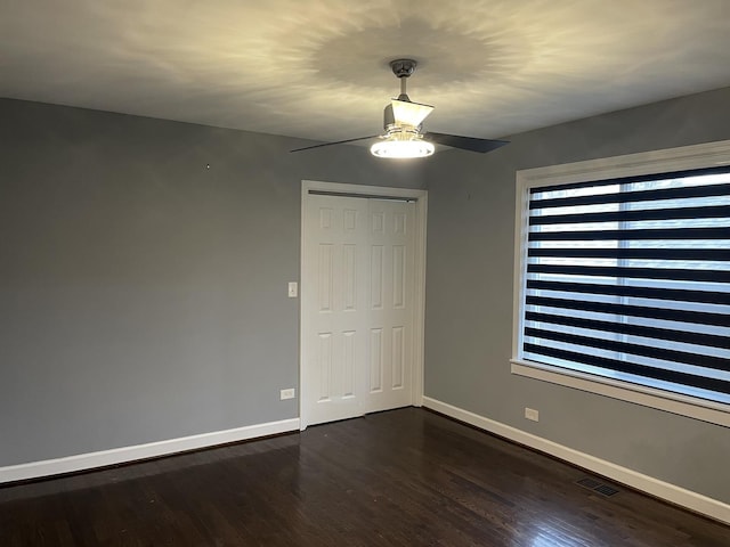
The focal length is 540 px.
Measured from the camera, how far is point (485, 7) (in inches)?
80.7

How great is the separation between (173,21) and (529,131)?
112 inches

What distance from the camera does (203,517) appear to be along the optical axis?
306cm

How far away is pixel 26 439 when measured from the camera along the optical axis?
3.50m

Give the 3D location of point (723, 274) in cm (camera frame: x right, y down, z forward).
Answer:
(207, 0, 309)

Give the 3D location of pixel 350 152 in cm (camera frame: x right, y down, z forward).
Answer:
(-13, -108, 477)

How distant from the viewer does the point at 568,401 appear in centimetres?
391

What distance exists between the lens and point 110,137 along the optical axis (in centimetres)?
371

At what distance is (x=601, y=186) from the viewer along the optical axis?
3.76 m

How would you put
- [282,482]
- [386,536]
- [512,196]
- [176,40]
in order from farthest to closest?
[512,196] → [282,482] → [386,536] → [176,40]

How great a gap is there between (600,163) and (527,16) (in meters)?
1.86

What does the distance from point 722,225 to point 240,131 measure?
3351 millimetres

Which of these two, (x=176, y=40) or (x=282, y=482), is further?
(x=282, y=482)

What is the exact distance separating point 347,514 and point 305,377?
1.62 metres

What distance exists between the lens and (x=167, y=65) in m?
2.71

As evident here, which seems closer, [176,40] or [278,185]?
[176,40]

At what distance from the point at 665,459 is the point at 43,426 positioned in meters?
4.01

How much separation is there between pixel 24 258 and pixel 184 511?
1906mm

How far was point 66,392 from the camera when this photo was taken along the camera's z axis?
3611 mm

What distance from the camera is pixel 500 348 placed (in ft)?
14.6

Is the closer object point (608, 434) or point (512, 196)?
point (608, 434)

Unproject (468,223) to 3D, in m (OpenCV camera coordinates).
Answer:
(0.92, -0.44, 4.76)

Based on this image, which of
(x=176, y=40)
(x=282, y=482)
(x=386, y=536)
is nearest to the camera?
(x=176, y=40)
